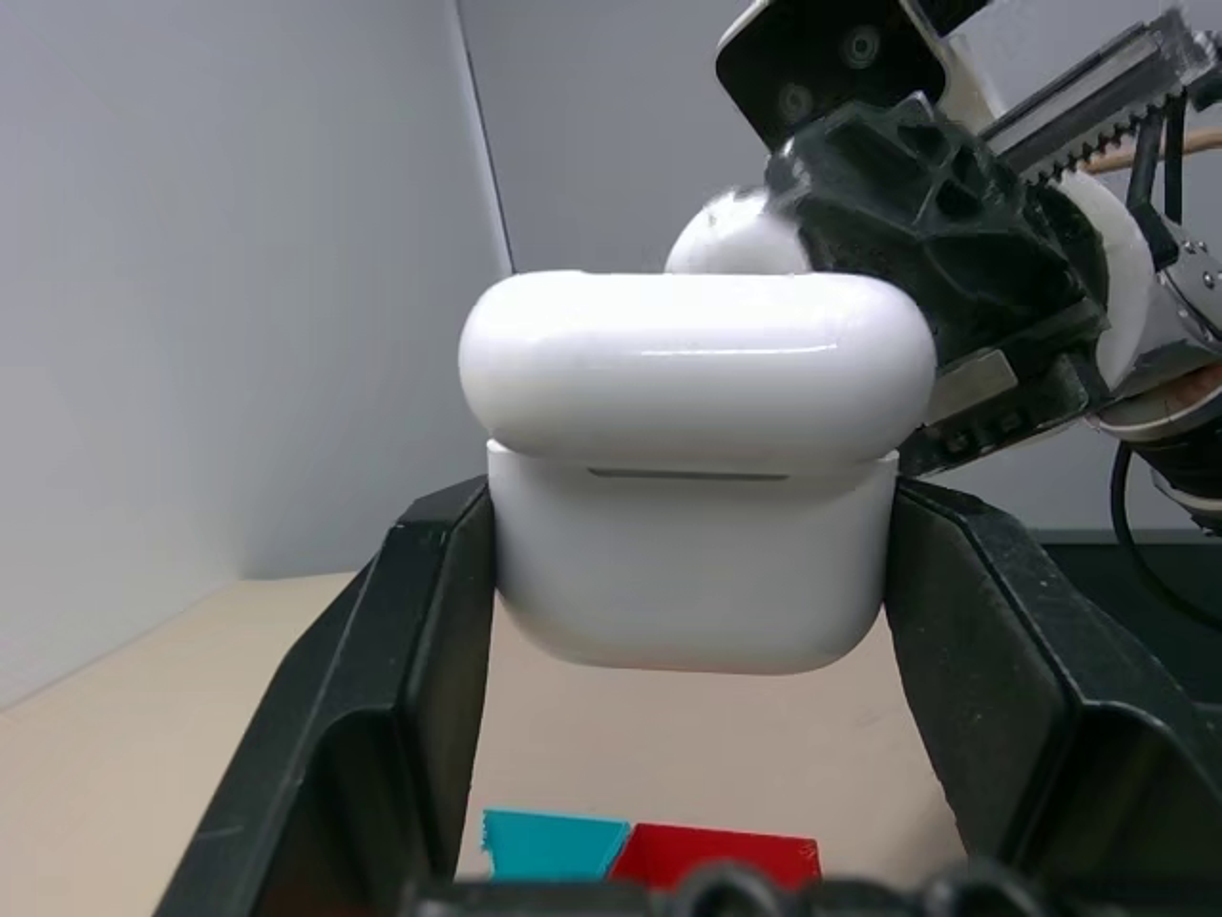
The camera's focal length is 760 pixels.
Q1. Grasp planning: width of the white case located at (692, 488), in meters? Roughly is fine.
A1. Probably around 0.05 meters.

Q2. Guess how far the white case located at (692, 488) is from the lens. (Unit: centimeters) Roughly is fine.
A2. It's roughly 9 centimeters from the lens.

